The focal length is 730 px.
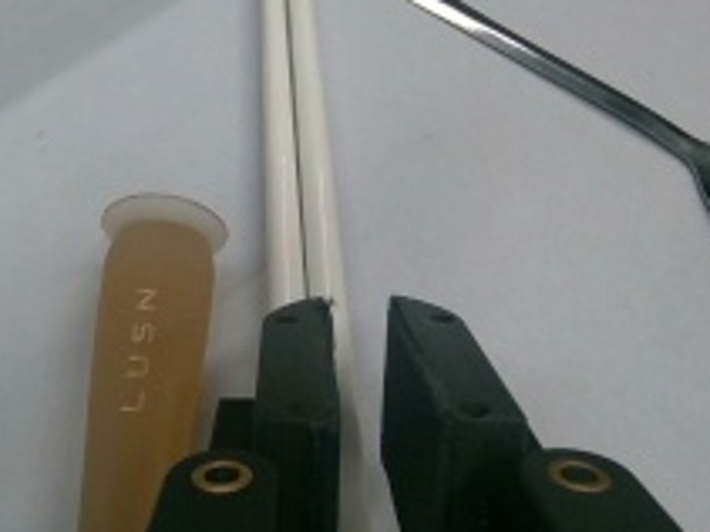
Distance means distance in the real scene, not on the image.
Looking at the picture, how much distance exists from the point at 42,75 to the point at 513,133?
3.97 inches

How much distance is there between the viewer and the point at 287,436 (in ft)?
0.235

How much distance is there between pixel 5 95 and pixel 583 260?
122 mm

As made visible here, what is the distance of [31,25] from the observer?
16.0 centimetres

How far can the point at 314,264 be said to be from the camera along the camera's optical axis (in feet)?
0.444

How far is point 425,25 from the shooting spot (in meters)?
0.174

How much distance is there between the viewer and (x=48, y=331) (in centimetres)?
12.4

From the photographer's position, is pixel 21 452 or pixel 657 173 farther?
pixel 657 173

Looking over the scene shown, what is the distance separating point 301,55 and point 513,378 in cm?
8.4

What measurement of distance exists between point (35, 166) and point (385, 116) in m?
0.073

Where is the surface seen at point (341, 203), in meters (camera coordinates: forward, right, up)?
(0.145, -0.003, 0.012)

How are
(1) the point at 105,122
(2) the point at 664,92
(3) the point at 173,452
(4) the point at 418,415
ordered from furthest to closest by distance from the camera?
(2) the point at 664,92 → (1) the point at 105,122 → (3) the point at 173,452 → (4) the point at 418,415

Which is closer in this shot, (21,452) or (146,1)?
(21,452)

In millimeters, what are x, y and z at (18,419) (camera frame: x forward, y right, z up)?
(115, -56, -25)

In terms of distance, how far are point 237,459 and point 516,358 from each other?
2.98 inches

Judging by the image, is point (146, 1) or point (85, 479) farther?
point (146, 1)

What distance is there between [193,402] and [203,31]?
9.2cm

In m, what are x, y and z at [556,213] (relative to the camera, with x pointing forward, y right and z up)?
(0.150, 0.040, 0.010)

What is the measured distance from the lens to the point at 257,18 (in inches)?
6.65

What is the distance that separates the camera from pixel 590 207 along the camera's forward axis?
152 mm

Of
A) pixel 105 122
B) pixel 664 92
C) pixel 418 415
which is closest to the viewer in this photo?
pixel 418 415

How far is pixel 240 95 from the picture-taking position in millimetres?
156

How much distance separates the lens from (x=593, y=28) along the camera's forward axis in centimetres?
18.0
